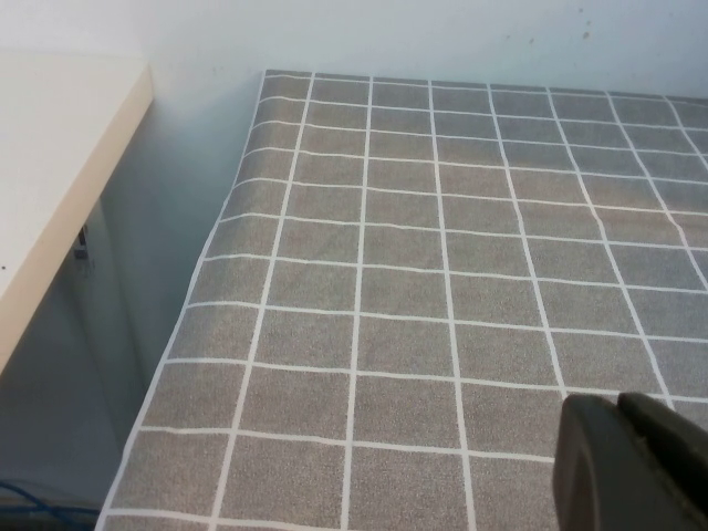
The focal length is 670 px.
Q1. What is the depth value of the spot at pixel (528, 305)? Answer in a sentence.
A1. Relative to the camera, the spot at pixel (528, 305) sits at a depth of 380 mm.

Q2. From the spot at pixel (197, 387), how far is the white cabinet near (56, 165)? Answer in a sentence.
A2. A straight line from the spot at pixel (197, 387) to the white cabinet near (56, 165) would be 219 mm long.

Q3. How far is the spot at pixel (373, 145) away from the spot at pixel (50, 251)? Answer in a sentence.
A3. The distance from the spot at pixel (373, 145) to the spot at pixel (50, 251) is 237 mm.

Q4. Tell me the distance between the spot at pixel (413, 180) and the spot at pixel (254, 264). Answer in a sentence.
A4. The estimated distance from the spot at pixel (254, 264) to the spot at pixel (413, 180) is 142 mm.

Q5. Find the depth of the white cabinet near (56, 165). Answer in a sentence.
A5. Seen from the camera, the white cabinet near (56, 165) lies at a depth of 449 mm.

Q6. What is the depth value of the spot at pixel (373, 145)? Answer in a sentence.
A6. The depth of the spot at pixel (373, 145) is 506 mm.

Q7. Can you estimate how far the spot at pixel (482, 420) is from the spot at pixel (528, 305)? Answer in a sentence.
A7. The straight-line distance between the spot at pixel (528, 305) and the spot at pixel (482, 420) is 90 mm.

Q8. Give me the range from the camera to the spot at pixel (413, 180). Answer in a sentence.
A8. Looking through the camera, the spot at pixel (413, 180) is about 472 mm away.

